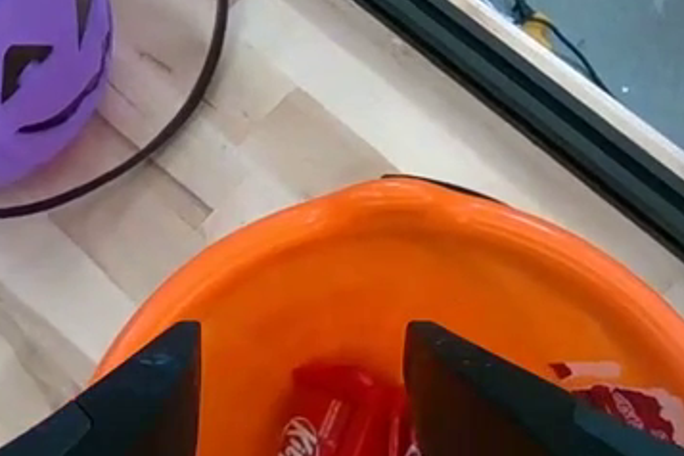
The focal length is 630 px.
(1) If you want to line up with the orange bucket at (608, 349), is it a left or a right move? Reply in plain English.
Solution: Measured against the claw, the orange bucket at (608, 349) lies right.
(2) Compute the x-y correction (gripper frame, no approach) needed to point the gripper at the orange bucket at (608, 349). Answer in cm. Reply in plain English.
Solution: To center the orange bucket at (608, 349) on the tool axis, the gripper moves 8.2 centimeters right and 2.7 centimeters down.
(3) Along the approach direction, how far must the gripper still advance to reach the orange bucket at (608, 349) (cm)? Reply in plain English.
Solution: The forward offset of the orange bucket at (608, 349) from the gripper's fingertips along the approach axis is 4.9 centimeters.
